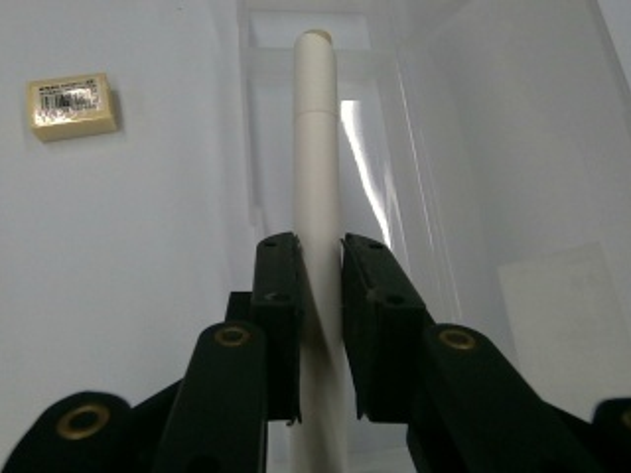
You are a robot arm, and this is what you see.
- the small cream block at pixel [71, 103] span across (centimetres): 3.4
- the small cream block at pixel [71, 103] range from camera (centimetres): 17.7
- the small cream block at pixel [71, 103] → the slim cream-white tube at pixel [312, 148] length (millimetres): 122
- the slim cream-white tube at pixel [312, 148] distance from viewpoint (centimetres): 10.6
